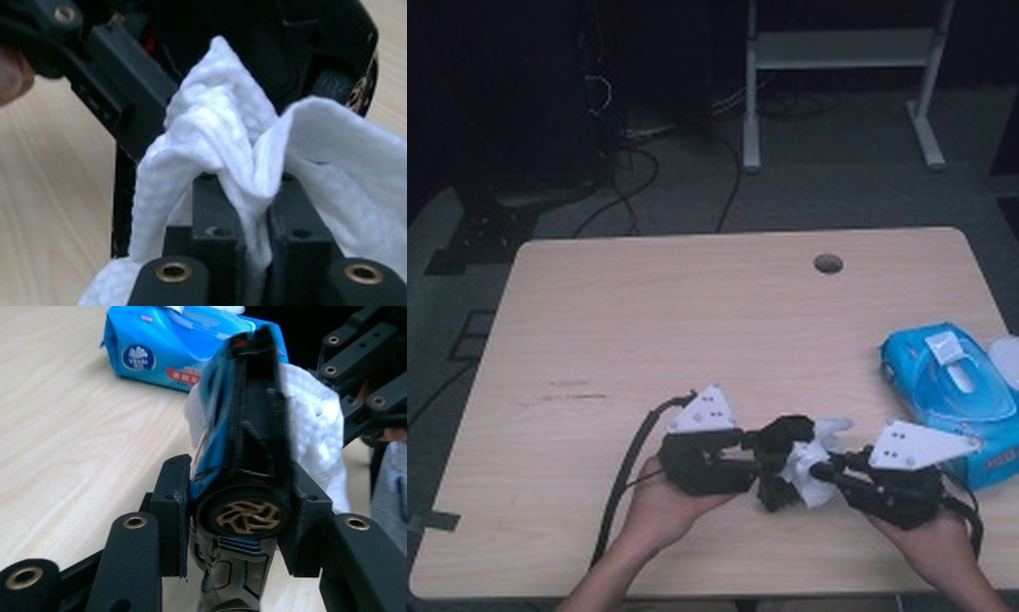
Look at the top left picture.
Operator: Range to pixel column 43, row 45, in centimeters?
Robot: 12 cm
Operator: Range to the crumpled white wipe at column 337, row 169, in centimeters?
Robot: 10 cm
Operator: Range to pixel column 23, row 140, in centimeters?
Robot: 29 cm
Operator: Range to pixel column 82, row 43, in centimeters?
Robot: 12 cm
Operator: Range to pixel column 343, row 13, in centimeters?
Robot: 12 cm
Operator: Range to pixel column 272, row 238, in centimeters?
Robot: 8 cm
